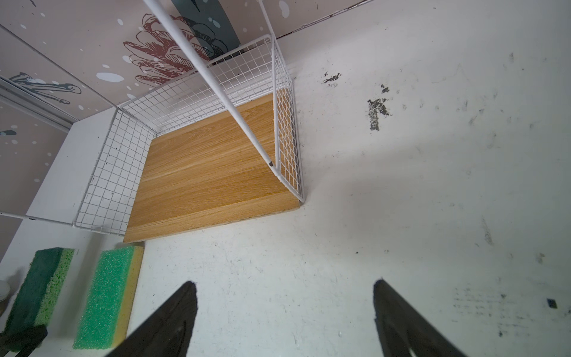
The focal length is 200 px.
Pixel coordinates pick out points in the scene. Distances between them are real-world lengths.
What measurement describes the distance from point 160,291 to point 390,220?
30.7 centimetres

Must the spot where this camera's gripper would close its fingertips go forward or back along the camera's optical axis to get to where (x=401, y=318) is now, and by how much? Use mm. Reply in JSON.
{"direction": "back", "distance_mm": 23}

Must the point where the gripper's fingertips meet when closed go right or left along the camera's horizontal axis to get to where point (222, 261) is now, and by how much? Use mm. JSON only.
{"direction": "left", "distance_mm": 79}

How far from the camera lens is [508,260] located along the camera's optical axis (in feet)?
0.543

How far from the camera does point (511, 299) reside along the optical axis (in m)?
0.157

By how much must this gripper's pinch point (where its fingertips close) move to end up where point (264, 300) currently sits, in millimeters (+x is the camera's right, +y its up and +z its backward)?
(-21, -79, -127)

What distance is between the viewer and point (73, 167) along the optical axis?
508 mm

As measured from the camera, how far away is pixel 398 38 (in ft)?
0.966

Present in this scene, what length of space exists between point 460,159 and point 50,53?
82.3 cm

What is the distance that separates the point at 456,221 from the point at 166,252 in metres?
0.359

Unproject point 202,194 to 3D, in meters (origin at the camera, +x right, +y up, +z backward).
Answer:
(-0.120, -0.026, -0.294)

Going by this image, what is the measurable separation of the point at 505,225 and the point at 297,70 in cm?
31.9

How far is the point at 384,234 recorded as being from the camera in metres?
0.205

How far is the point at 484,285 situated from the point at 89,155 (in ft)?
2.450

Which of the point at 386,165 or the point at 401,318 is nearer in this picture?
the point at 401,318

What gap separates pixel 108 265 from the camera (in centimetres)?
29.9

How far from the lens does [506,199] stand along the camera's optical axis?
18.1cm

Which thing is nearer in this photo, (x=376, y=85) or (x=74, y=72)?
(x=376, y=85)

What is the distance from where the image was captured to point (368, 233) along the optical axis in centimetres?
21.1

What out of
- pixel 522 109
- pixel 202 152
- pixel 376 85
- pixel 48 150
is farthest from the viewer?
pixel 48 150

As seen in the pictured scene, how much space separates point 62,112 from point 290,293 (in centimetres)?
85.7

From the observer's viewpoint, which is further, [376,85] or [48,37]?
[48,37]

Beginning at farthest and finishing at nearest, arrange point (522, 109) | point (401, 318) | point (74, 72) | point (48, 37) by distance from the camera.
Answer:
point (74, 72)
point (48, 37)
point (522, 109)
point (401, 318)

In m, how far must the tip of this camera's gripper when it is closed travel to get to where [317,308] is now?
0.135

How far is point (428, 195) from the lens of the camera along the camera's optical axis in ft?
0.669

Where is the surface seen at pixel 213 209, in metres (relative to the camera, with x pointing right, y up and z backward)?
(-0.097, -0.044, -0.276)

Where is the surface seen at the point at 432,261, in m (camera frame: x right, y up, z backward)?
(0.135, -0.073, -0.183)
